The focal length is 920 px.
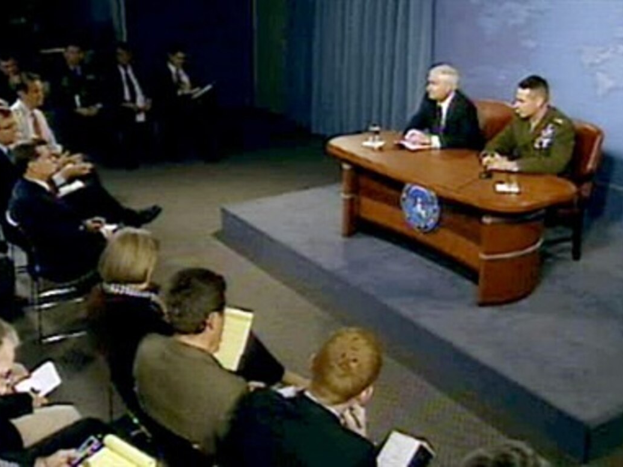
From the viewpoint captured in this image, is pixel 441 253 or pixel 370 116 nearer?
pixel 441 253

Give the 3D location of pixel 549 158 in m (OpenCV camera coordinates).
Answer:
(1.26, -0.40, 4.88)

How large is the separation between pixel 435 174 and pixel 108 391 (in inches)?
76.1

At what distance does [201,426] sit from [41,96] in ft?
13.3

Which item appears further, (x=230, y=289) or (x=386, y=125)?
(x=386, y=125)

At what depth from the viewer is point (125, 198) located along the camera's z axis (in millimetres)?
6883

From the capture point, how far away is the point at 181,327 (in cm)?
264

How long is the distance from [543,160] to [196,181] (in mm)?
3288

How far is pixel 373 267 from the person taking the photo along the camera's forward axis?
16.5ft

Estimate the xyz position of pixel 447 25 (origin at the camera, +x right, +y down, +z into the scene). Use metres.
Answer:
(1.03, -1.57, 6.96)

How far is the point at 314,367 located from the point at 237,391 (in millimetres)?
219

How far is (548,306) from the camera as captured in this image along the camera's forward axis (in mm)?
4460

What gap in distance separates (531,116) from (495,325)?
1392 millimetres

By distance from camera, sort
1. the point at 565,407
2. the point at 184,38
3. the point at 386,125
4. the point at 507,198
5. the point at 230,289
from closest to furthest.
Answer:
the point at 565,407
the point at 507,198
the point at 230,289
the point at 386,125
the point at 184,38

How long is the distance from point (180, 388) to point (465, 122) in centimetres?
325

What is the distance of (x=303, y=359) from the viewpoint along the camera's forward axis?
4.36 m

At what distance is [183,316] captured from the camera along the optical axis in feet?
8.65

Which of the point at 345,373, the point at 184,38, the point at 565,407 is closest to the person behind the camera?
the point at 345,373

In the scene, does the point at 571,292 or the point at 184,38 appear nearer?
the point at 571,292

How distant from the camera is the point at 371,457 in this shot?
2202mm

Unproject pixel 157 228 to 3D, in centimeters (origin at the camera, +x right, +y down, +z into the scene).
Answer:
(-103, -3, 618)

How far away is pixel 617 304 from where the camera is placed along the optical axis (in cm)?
449

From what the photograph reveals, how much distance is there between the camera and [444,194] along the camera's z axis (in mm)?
4471
